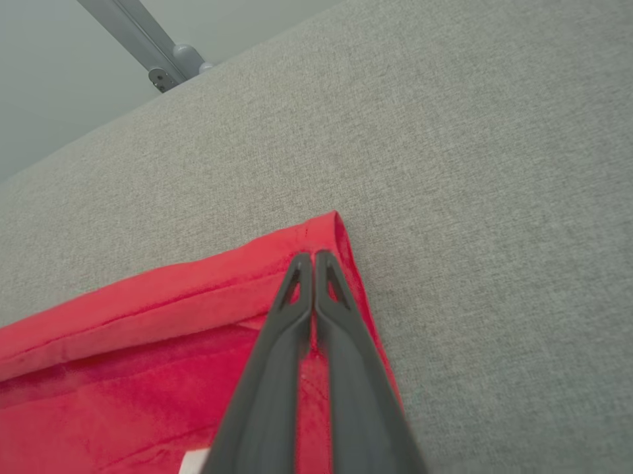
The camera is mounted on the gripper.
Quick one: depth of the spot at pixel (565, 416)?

Estimated at 12.4 centimetres.

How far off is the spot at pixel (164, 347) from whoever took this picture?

Its depth is about 16.9 centimetres.

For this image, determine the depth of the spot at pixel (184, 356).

The camera is 16.6 centimetres from the spot at pixel (184, 356).

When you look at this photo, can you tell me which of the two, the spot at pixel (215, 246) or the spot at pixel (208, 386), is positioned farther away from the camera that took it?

The spot at pixel (215, 246) is farther.

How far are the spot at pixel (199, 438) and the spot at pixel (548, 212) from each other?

It's about 19.4 centimetres.

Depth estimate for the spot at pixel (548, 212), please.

I'd say 15.2 centimetres.

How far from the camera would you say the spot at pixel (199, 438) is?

I'd say 15.1 centimetres.

